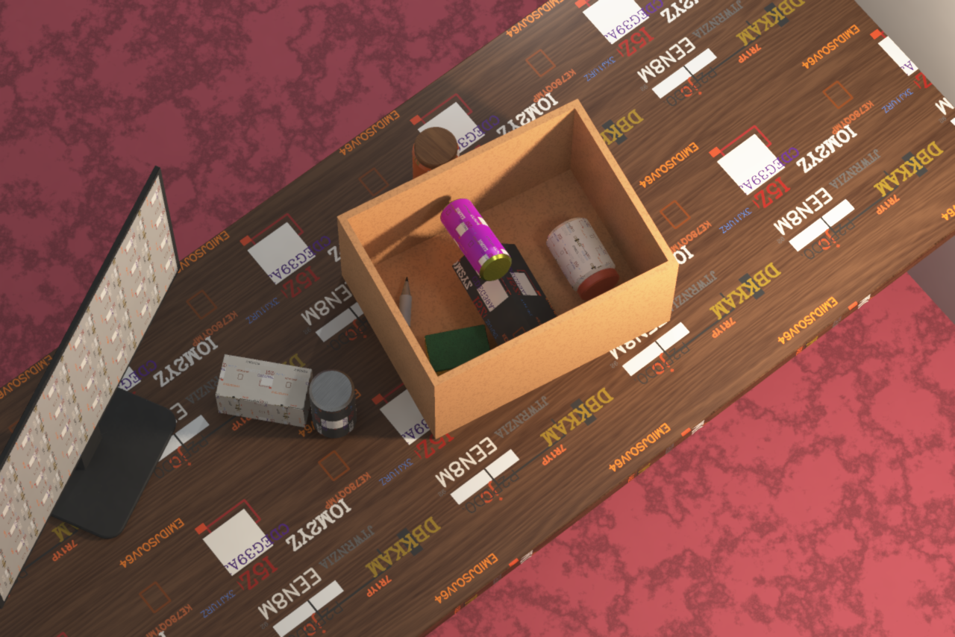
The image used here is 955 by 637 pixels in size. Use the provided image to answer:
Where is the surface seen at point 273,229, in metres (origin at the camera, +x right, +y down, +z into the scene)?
(-0.310, -0.136, 4.999)

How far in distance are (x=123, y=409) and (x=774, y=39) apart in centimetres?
116.8

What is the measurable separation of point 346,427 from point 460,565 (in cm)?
26.4

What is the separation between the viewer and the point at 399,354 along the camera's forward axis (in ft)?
15.815

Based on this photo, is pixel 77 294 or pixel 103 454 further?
pixel 77 294

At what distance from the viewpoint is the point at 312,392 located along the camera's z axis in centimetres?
476.9

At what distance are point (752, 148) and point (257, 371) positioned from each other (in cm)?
85.0

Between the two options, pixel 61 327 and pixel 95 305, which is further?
pixel 61 327

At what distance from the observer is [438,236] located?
499.3 cm

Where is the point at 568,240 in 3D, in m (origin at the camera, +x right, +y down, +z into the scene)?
(0.137, -0.117, 4.915)

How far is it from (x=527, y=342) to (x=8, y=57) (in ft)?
4.959

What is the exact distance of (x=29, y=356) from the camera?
5603 mm

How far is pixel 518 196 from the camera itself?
5018mm

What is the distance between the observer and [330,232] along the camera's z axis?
499.8 cm

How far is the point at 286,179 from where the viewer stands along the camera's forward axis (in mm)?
5729

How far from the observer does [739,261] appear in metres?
4.983

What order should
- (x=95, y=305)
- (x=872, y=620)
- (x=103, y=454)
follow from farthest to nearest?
(x=872, y=620) > (x=103, y=454) > (x=95, y=305)
